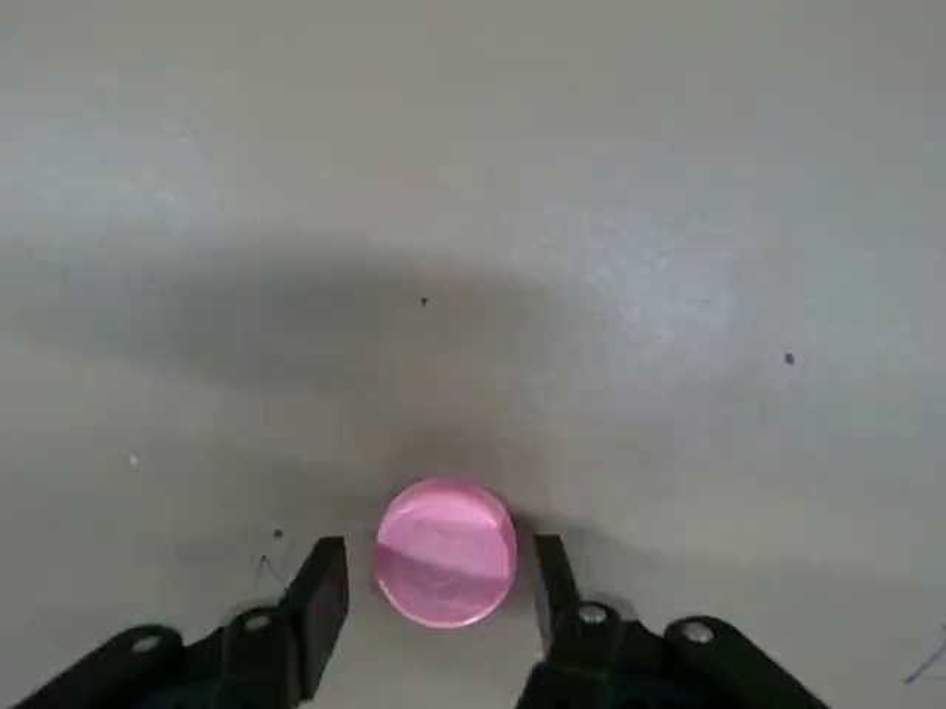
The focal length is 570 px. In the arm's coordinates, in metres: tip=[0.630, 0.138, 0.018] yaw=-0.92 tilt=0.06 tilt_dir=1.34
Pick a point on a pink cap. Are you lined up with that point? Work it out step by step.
Pink cap: at (445, 550)
Going straight down, the gripper lands at: (443, 557)
Offset right in the image ≈ 0.001 m
Offset up in the image ≈ 0.006 m
Image right, in the arm's axes = (cos(yaw), sin(yaw)) = (cos(-0.92), sin(-0.92)) = (0.606, -0.796)
Image up, in the arm's axes = (-sin(yaw), cos(yaw)) = (0.796, 0.606)
Move = offset right · image right + offset up · image up = 0.001 · (0.606, -0.796) + 0.006 · (0.796, 0.606) = (0.005, 0.003) m
New position = tip + move = (0.630, 0.138) + (0.005, 0.003) = (0.635, 0.141) m
Length of the move = √(0.005² + 0.003²) = 0.006 m
Lined up (within 0.02 m)? 0.006 < 0.02, so yes
